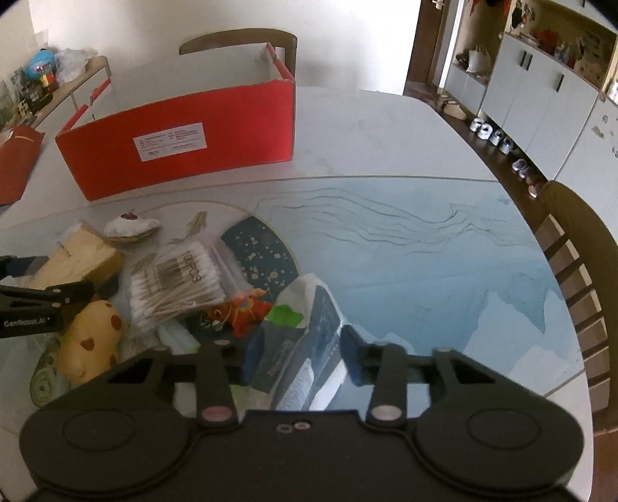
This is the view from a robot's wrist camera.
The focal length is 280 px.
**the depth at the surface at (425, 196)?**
309 millimetres.

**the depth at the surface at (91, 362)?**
153 millimetres.

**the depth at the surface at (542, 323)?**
217 millimetres.

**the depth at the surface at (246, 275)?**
243 millimetres.

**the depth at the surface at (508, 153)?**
1777 millimetres.

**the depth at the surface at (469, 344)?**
209 millimetres.

